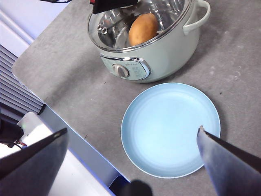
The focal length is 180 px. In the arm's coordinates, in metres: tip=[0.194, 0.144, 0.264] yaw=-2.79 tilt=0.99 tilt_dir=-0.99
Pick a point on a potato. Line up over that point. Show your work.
Potato: pixel (142, 28)
Going straight down, the gripper lands at: (177, 185)
Offset right in the image ≈ -0.026 m
Offset up in the image ≈ 0.311 m
Image right, in the arm's axes = (cos(yaw), sin(yaw)) = (cos(-2.79), sin(-2.79)) = (-0.939, -0.344)
Image up, in the arm's axes = (-sin(yaw), cos(yaw)) = (0.344, -0.939)
Move = offset right × image right + offset up × image up = -0.026 × (-0.939, -0.344) + 0.311 × (0.344, -0.939) = (0.131, -0.283) m
New position = tip + move = (0.194, 0.144) + (0.131, -0.283) = (0.325, -0.139) m
Length of the move = √(0.131² + (-0.283)²) = 0.312 m
Lined up before the move (within 0.02 m)? 0.312 ≥ 0.02, so no
